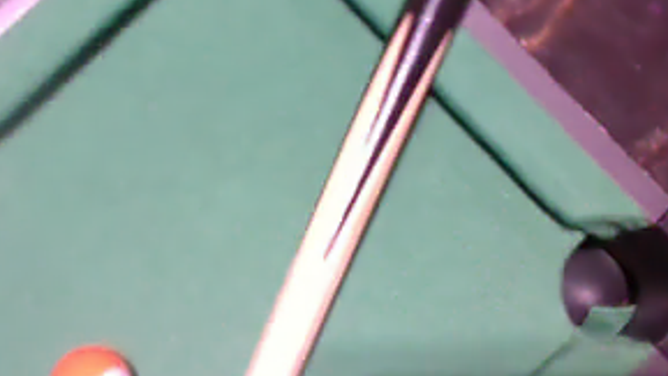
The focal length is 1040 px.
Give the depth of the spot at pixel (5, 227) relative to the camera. Around 33.1 centimetres.
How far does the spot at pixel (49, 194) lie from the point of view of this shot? Looks like 33.5 centimetres.
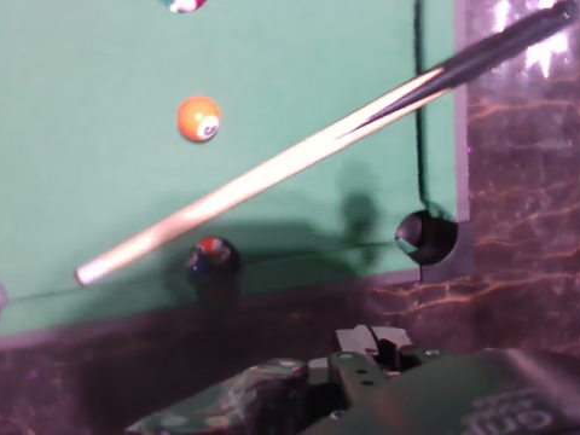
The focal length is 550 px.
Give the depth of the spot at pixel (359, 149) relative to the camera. Around 36.4 centimetres.
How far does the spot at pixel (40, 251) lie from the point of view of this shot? Looks like 33.0 centimetres.
